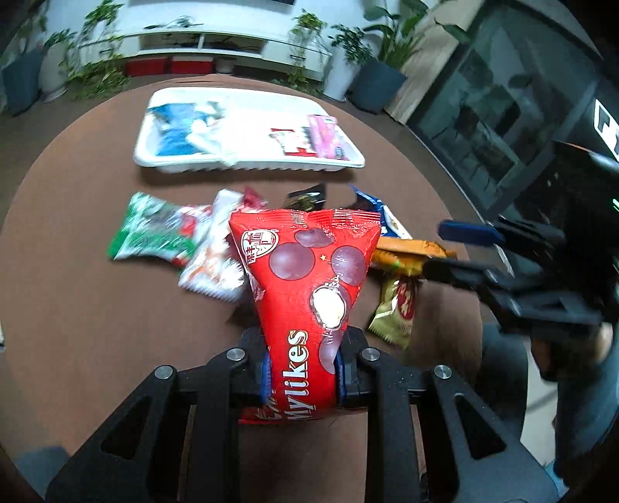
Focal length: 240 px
Okay, the red snack bag at (309, 279) versus the white tray at (247, 165): which one's closer to the camera?
red snack bag
How distant is the red snack bag at (309, 279) from the white tray at (247, 165) in cm? Round it. Leave out the unit.
20
Is the surface at (488, 290) located more distant from the camera compared to the surface at (380, 380)?
yep
Of the surface at (496, 211) and the surface at (141, 331), which has the smaller depth?
surface at (141, 331)
